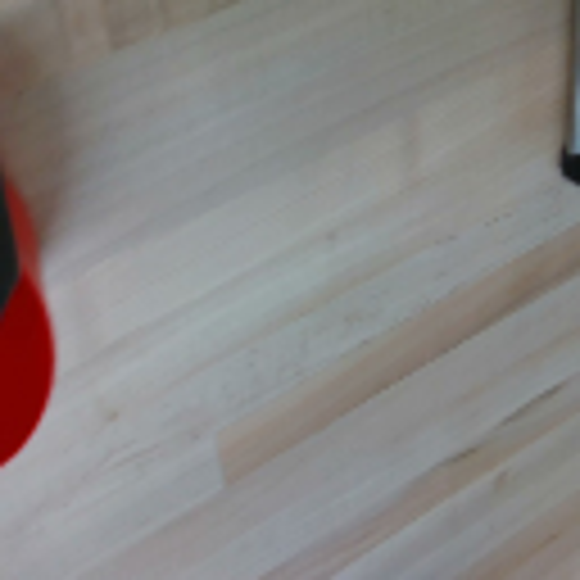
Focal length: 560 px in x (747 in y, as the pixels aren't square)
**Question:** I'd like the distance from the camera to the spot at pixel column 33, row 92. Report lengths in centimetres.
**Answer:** 27.2

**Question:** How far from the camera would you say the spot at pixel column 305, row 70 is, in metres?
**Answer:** 0.316

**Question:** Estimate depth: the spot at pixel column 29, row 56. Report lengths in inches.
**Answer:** 10.5

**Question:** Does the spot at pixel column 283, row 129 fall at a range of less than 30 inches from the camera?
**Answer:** Yes

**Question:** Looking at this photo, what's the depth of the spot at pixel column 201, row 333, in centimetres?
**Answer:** 34.2

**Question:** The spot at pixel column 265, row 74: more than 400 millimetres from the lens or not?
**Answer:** No

